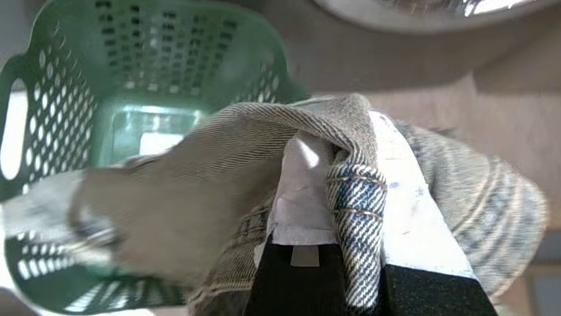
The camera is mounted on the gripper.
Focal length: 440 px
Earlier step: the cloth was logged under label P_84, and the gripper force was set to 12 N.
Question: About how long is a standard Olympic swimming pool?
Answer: A standard Olympic swimming pool is 50 metres long.

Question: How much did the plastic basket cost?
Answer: The photo can't show what the basket cost, so I can't tell.

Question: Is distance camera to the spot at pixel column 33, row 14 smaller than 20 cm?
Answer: no

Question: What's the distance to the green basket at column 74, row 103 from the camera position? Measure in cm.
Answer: Maybe 66.1 cm.

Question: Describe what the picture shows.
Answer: A gripper with dark fingertips is holding a bunched-up piece of brownish-grey fabric, with a green plastic basket with holes in its sides behind it on the left.

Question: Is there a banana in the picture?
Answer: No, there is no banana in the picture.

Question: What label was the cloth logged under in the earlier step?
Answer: The cloth was logged under label P_84.

